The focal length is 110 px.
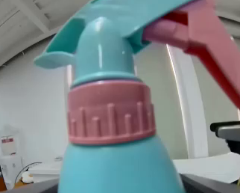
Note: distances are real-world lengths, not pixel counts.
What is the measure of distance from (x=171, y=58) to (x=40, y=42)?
231.2cm

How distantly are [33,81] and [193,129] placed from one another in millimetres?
2476

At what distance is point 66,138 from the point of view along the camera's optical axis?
4.371ft

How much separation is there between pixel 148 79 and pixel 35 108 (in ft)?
5.700

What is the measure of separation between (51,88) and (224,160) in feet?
7.565

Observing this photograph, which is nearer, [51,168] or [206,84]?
[51,168]

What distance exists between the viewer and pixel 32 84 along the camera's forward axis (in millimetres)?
1644

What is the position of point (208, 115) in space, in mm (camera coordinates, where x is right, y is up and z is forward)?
(1205, -207, 1281)

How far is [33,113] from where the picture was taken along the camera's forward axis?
59.44 inches

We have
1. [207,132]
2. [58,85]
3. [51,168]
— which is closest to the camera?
[51,168]

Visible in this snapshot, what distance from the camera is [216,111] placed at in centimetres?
128.5

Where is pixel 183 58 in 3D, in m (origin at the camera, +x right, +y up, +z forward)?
(0.840, 0.541, 1.425)

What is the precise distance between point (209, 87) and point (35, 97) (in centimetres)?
258.8

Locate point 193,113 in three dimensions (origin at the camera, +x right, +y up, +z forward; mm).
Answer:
(896, -172, 1215)

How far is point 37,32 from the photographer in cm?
167.2

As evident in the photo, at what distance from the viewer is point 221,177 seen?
1.452 feet

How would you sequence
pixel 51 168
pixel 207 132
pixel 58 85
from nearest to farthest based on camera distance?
pixel 51 168
pixel 207 132
pixel 58 85

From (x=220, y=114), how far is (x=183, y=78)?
0.753 m

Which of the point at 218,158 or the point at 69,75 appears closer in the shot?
the point at 218,158

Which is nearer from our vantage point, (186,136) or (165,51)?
(186,136)

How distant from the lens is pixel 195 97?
4.143ft

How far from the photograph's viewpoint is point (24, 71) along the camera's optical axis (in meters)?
1.763

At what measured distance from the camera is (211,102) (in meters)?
1.324
